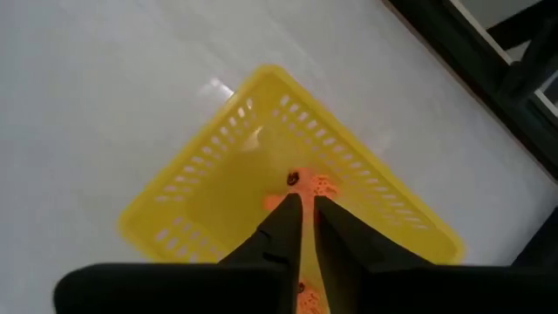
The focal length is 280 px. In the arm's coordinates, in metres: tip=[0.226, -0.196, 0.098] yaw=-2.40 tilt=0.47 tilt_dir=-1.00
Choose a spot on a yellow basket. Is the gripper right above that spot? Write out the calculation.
Yellow basket: pixel (209, 196)
Going straight down, the gripper lands at: (281, 198)
Gap right in the picture ≈ -0.052 m
Gap up in the picture ≈ 0.001 m
Picture right, in the arm's axes = (cos(yaw), sin(yaw)) = (cos(-2.40), sin(-2.40)) = (-0.737, -0.675)
Picture up, in the arm's axes = (-sin(yaw), cos(yaw)) = (0.675, -0.737)
Move = gap right * picture right + gap up * picture up = -0.052 * (-0.737, -0.675) + 0.001 * (0.675, -0.737) = (0.039, 0.034) m
New position = tip + move = (0.226, -0.196) + (0.039, 0.034) = (0.265, -0.162) m
Length of the move = sqrt(0.039^2 + 0.034^2) = 0.052 m
Lined up (within 0.02 m)? 0.052 >= 0.02, so no
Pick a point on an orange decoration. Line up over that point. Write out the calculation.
Orange decoration: pixel (300, 182)
Going straight down, the gripper lands at: (281, 198)
Gap right in the picture ≈ 0.012 m
Gap up in the picture ≈ 0.010 m
Picture right, in the arm's axes = (cos(yaw), sin(yaw)) = (cos(-2.40), sin(-2.40)) = (-0.737, -0.675)
Picture up, in the arm's axes = (-sin(yaw), cos(yaw)) = (0.675, -0.737)
Move = gap right * picture right + gap up * picture up = 0.012 * (-0.737, -0.675) + 0.010 * (0.675, -0.737) = (-0.002, -0.015) m
New position = tip + move = (0.226, -0.196) + (-0.002, -0.015) = (0.224, -0.211) m
Length of the move = sqrt((-0.002)^2 + (-0.015)^2) = 0.015 m
Lined up already (within 0.02 m)? 0.015 < 0.02, so yes
